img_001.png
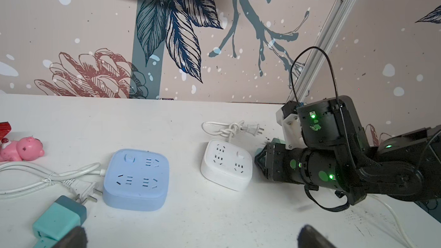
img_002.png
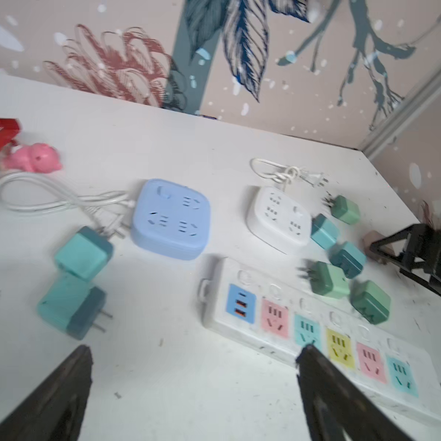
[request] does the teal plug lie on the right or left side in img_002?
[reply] Left.
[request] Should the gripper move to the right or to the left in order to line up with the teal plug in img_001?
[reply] Left.
